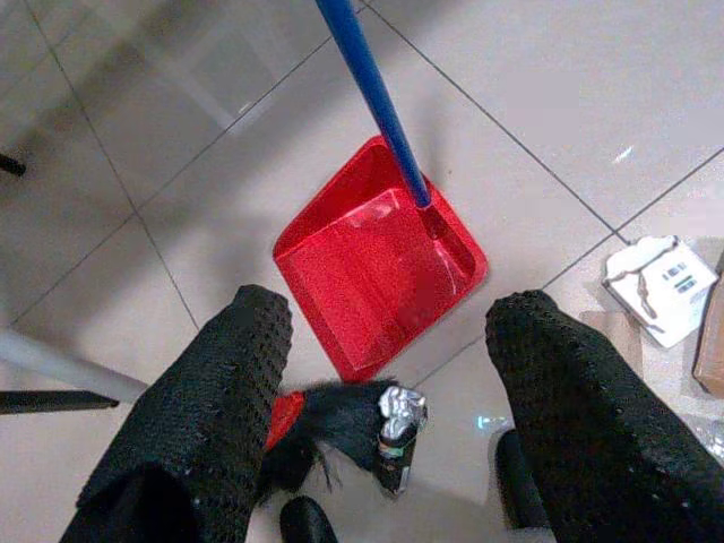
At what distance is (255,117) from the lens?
806 millimetres

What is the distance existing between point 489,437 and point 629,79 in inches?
20.13

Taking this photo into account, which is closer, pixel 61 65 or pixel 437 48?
pixel 437 48

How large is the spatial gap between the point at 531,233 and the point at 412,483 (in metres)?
0.363

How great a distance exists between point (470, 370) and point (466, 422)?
0.065 m

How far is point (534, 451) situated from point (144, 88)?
101.9cm

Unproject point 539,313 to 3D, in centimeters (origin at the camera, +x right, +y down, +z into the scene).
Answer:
(3.4, 0.9, 8.6)

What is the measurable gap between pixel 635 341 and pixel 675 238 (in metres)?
0.132

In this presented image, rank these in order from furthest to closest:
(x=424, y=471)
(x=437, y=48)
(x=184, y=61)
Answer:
(x=184, y=61) → (x=437, y=48) → (x=424, y=471)

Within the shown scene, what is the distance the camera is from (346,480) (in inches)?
24.23

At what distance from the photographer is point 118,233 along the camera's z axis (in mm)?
852

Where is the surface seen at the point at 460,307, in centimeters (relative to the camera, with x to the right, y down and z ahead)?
(13.4, 5.3, 61.6)

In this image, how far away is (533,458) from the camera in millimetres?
83

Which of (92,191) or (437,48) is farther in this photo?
(92,191)

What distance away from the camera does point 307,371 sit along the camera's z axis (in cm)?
66.1

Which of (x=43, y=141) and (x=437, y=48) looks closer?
(x=437, y=48)

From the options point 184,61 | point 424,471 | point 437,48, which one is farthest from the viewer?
point 184,61

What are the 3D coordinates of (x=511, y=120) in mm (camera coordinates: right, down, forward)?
(216, -211, 653)

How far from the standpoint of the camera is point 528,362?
0.086 meters

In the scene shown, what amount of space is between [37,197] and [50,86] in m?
0.264

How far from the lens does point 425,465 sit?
0.588 m

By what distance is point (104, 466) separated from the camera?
0.058 m

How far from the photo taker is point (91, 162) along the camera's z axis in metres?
0.907
